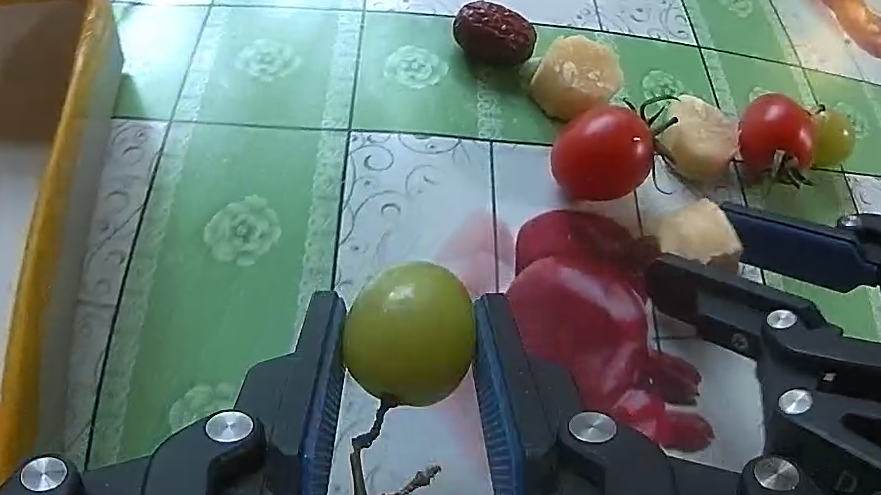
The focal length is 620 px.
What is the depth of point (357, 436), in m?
0.144
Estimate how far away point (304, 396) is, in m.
0.087
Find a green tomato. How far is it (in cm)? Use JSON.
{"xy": [410, 324], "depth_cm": 10.6}
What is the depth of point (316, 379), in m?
0.092
